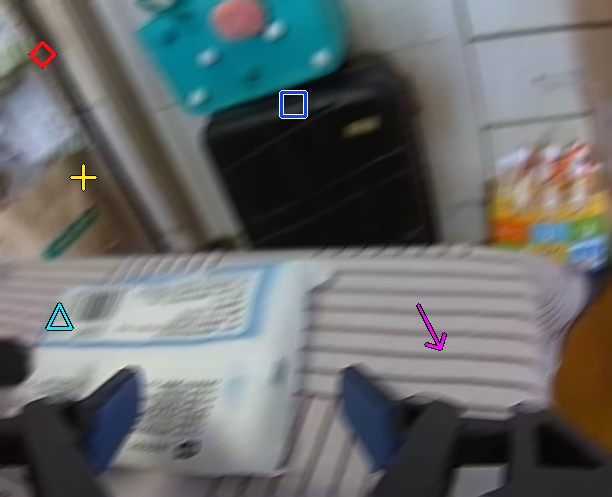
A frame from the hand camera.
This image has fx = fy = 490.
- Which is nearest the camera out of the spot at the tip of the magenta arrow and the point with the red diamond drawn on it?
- The spot at the tip of the magenta arrow
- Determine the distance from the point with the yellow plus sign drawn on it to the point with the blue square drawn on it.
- 788 millimetres
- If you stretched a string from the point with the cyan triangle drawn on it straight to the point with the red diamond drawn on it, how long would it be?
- 1180 millimetres
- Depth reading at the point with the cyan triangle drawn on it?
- 219 millimetres
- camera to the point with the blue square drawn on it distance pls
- 770 millimetres
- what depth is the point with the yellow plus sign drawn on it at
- 1276 millimetres
